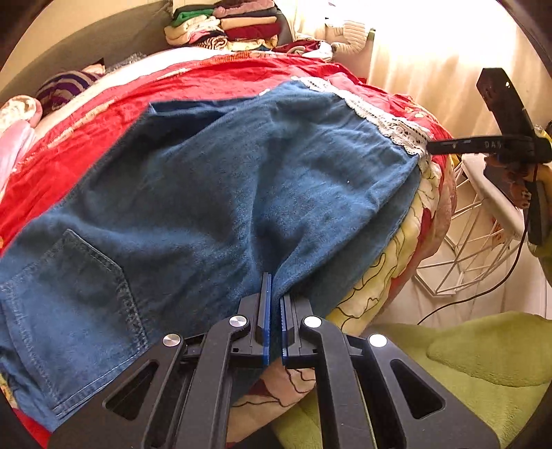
camera to the blue denim pants @ (206, 193) distance pls
[centimetres] 12.9
Along the viewing direction, how far away is point (251, 180)? [centimetres] 14.0
Less than 12 cm between the lens and the flowered quilt @ (390, 276)? Write 1 for yes and 0 for no. 0
Is point (432, 263) nearer the camera than point (116, 134), or is it the reverse? point (116, 134)
